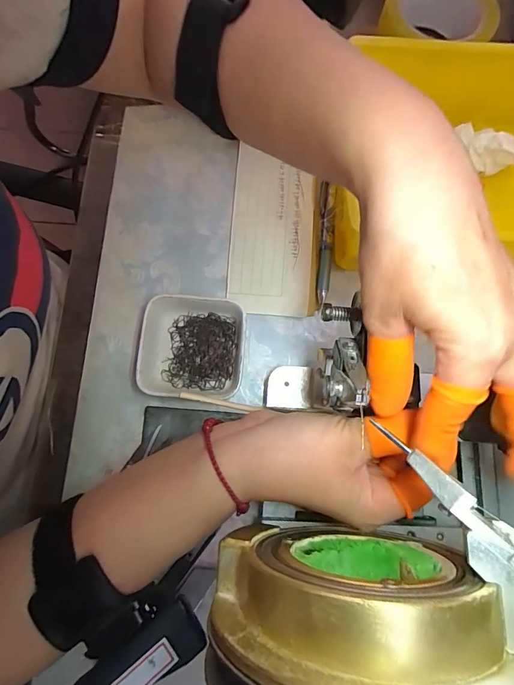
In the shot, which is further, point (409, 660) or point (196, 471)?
point (196, 471)

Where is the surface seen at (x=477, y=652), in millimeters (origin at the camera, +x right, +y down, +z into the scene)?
(66, 93, 114)

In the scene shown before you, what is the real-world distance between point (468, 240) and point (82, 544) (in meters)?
0.222

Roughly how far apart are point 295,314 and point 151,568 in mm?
214

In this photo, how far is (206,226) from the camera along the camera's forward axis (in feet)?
1.155

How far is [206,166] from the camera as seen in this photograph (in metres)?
0.361

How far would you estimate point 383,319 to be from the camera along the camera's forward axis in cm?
15.9

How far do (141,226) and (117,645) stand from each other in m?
0.307

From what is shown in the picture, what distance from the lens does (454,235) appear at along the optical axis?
0.450 ft

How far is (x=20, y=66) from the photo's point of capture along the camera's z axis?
18.6 centimetres

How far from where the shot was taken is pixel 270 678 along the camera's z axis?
0.110m

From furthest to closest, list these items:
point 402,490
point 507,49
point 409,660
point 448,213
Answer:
point 507,49, point 402,490, point 448,213, point 409,660

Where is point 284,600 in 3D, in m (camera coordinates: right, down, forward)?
(0.009, 0.085, 0.126)

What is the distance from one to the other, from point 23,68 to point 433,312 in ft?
0.727

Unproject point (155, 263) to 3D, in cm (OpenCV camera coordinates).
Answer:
(-9.2, -7.2, 34.5)

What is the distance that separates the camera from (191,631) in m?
0.210

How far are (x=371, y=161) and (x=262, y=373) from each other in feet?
0.680

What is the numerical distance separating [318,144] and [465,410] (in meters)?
0.122

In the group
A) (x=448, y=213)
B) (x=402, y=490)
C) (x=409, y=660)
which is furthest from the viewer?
(x=402, y=490)

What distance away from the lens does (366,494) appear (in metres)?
0.193

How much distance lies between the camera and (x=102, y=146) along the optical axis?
0.368 metres

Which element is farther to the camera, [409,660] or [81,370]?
[81,370]
